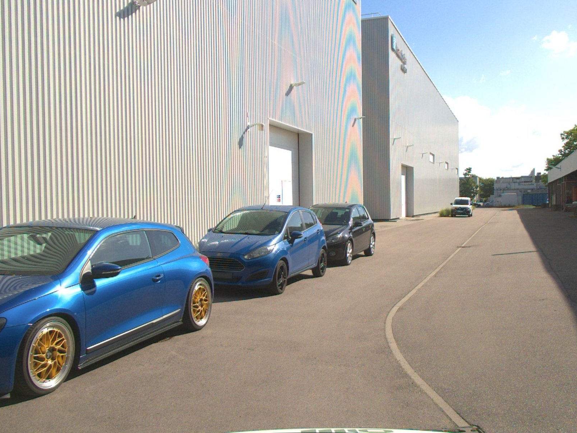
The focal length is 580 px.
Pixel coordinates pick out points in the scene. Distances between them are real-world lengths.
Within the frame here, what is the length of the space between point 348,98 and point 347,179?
4.34m

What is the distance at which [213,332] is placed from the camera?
23.8ft

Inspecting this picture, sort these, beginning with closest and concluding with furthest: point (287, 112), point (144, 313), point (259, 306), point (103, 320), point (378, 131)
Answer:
1. point (103, 320)
2. point (144, 313)
3. point (259, 306)
4. point (287, 112)
5. point (378, 131)

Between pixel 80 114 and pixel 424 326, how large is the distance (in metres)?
8.48

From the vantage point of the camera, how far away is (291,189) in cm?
2562

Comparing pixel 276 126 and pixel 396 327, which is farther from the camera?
pixel 276 126

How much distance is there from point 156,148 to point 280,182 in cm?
999

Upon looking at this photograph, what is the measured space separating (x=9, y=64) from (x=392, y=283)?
8041 millimetres

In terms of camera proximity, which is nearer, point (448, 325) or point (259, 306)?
point (448, 325)

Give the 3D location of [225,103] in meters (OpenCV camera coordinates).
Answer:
(-1.98, -3.37, 18.36)

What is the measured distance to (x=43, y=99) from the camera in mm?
11369

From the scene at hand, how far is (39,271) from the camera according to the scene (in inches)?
207

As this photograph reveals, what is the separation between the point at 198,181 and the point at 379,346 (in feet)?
36.8

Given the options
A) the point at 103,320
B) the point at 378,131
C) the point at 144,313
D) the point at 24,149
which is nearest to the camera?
the point at 103,320

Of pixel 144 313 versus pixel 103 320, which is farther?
pixel 144 313

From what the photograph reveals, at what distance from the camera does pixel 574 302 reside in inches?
316

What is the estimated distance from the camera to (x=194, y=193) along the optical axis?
16.6m

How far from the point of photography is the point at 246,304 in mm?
9092

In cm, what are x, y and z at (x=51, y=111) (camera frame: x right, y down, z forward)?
(-460, -195, 1153)

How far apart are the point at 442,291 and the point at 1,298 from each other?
7.54 metres

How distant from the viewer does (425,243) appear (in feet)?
72.2

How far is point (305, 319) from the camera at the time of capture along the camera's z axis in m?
7.91

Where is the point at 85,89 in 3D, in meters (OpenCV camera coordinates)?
(-4.26, -2.55, 12.46)
